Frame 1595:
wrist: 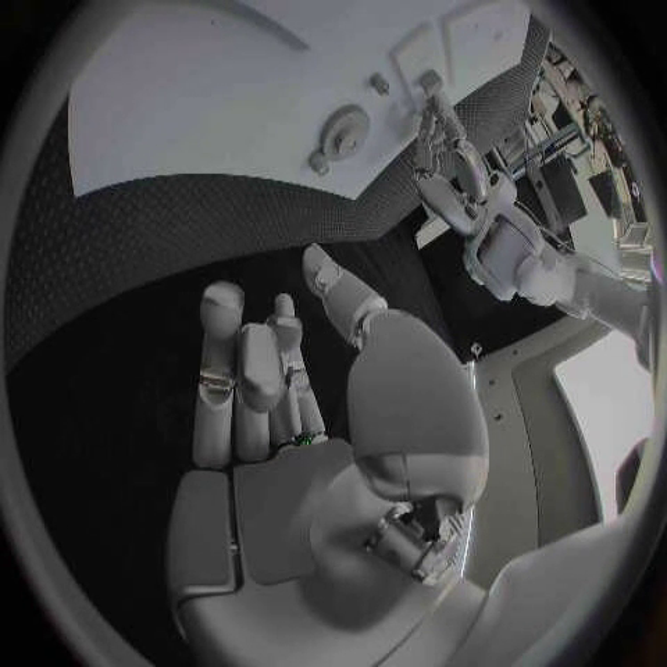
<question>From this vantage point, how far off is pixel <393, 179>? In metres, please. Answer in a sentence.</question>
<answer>I'd say 0.326 m.</answer>
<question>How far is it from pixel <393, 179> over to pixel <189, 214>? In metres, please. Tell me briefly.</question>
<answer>Looks like 0.367 m.</answer>
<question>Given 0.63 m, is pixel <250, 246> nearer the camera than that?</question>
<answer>Yes.</answer>
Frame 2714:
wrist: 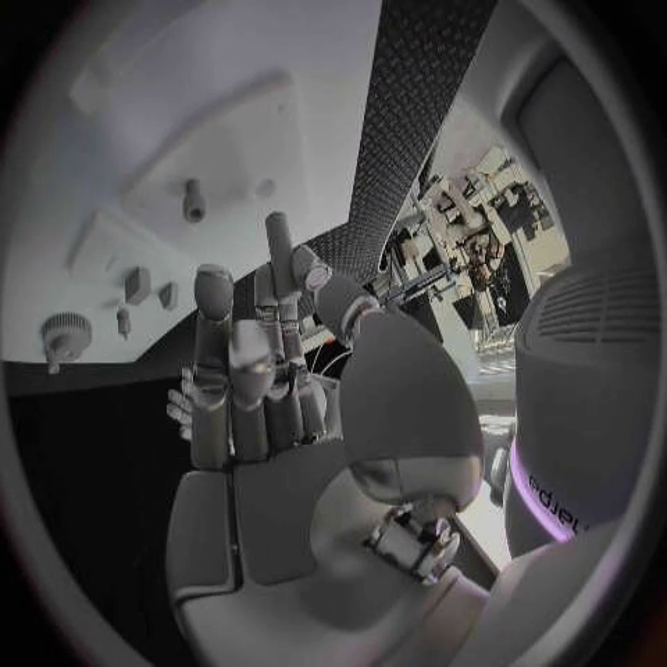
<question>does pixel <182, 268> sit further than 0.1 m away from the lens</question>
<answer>Yes.</answer>
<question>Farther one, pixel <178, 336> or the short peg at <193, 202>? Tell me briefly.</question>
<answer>Pixel <178, 336>.</answer>
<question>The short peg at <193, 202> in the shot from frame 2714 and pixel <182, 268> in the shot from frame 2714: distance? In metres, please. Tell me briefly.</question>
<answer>Just about 0.086 m.</answer>
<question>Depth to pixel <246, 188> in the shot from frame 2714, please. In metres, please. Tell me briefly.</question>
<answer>0.110 m.</answer>
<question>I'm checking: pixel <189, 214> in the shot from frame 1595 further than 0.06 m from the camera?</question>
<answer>Yes.</answer>
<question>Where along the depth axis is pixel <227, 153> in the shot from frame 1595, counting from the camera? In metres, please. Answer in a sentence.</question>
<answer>Pixel <227, 153> in the shot from frame 1595 sits about 0.116 m away.</answer>
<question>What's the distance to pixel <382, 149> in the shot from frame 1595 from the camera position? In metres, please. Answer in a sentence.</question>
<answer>It's 0.220 m away.</answer>
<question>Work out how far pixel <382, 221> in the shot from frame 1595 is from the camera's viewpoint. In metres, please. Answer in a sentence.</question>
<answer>It's about 0.538 m away.</answer>
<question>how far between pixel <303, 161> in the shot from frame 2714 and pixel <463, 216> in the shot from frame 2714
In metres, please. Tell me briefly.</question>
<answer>Looks like 2.676 m.</answer>
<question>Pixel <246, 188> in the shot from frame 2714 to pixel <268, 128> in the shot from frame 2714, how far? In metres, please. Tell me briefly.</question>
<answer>Approximately 0.040 m.</answer>
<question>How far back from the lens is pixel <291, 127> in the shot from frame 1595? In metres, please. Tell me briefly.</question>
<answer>About 0.128 m from the camera.</answer>
